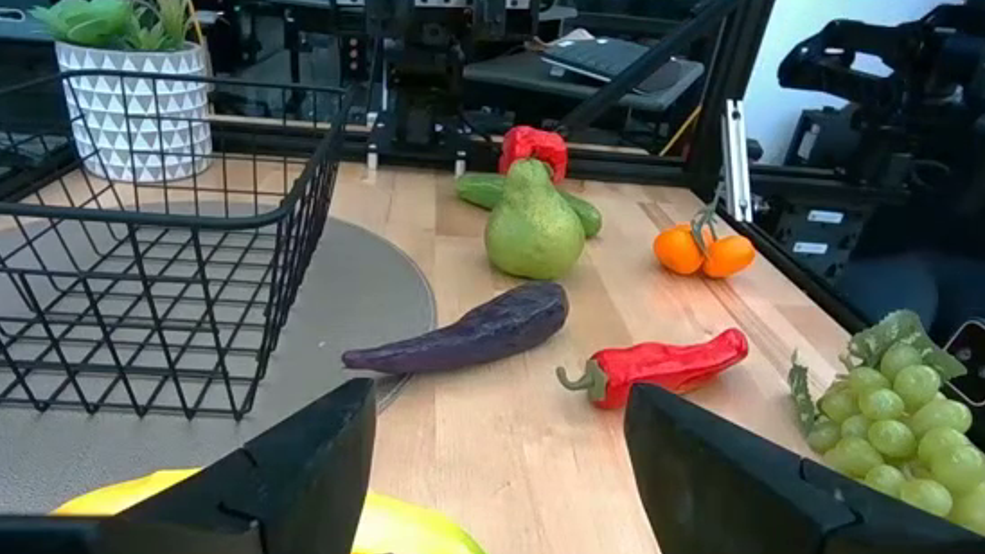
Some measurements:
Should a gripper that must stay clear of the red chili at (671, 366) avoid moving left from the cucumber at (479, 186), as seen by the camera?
No
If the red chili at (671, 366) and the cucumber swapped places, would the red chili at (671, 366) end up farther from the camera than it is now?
Yes
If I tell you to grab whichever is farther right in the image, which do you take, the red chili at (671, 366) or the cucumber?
The red chili
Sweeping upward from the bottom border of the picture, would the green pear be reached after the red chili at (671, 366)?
Yes
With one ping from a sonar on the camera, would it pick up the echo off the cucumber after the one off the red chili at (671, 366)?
Yes
